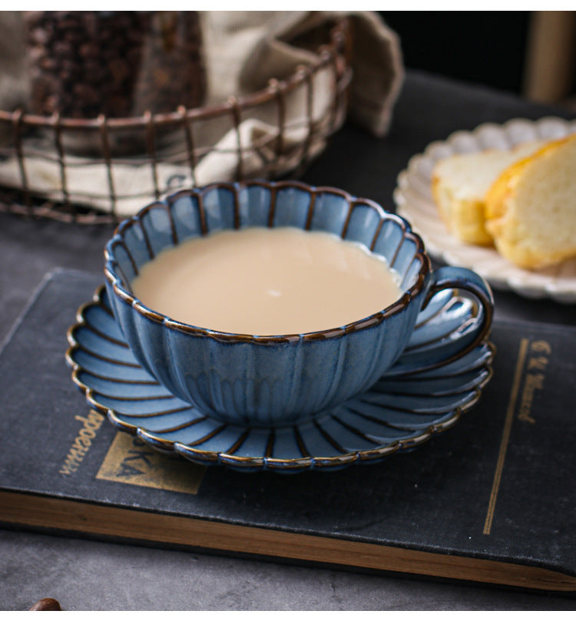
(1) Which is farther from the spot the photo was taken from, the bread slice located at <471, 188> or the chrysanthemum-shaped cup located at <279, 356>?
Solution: The bread slice is more distant.
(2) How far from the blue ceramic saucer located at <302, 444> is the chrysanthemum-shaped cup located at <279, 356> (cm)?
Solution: Approximately 4.3 cm.
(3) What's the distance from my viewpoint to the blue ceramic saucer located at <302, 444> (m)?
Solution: Maybe 0.421 m.
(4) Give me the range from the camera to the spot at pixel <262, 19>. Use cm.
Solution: Close to 65.9 cm.
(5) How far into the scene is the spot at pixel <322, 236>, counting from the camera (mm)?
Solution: Approximately 474 mm.
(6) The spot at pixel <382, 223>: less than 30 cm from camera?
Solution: nope
